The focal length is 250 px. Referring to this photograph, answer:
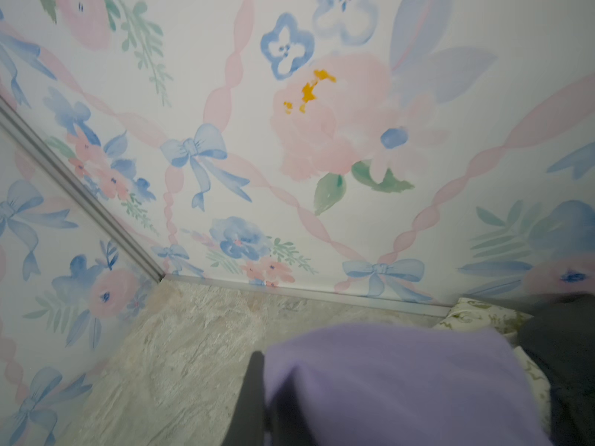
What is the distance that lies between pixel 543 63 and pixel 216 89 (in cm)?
35.1

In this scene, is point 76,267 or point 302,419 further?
point 76,267

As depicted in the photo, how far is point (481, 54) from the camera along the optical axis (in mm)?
263

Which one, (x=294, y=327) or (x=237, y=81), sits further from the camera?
(x=294, y=327)

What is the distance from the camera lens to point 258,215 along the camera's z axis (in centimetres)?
49.4

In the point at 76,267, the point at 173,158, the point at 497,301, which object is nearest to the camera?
the point at 173,158

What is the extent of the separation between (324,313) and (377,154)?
1.107ft

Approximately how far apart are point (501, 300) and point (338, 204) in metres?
0.32

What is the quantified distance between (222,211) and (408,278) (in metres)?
0.39

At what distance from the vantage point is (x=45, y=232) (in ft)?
1.72

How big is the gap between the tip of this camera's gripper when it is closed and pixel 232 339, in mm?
526

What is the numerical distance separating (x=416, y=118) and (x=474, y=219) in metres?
0.17

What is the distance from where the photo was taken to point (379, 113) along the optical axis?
1.046 ft

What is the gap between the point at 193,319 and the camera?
624 mm

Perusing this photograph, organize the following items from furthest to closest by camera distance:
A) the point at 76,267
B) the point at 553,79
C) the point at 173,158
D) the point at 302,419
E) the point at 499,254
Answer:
the point at 76,267
the point at 173,158
the point at 499,254
the point at 553,79
the point at 302,419

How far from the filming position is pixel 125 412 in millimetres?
503

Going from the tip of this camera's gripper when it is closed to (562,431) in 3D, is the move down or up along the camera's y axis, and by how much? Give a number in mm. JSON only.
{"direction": "down", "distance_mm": 158}

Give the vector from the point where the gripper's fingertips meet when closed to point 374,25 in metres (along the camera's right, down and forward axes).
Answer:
(0.089, -0.238, 0.170)

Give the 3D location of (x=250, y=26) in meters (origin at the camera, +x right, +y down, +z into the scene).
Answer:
(-0.055, -0.214, 0.285)

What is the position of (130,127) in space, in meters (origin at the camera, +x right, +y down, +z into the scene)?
(-0.306, -0.164, 0.423)

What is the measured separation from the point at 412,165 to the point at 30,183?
77.5cm

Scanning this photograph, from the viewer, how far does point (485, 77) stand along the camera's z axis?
274mm

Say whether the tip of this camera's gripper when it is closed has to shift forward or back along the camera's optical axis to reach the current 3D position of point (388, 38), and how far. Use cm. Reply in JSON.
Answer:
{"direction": "forward", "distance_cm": 17.5}

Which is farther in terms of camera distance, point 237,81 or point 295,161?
point 295,161

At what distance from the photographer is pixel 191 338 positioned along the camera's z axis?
0.59 m

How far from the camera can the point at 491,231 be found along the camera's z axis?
39.2 centimetres

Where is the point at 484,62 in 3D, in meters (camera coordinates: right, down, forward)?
(0.179, -0.146, 0.267)
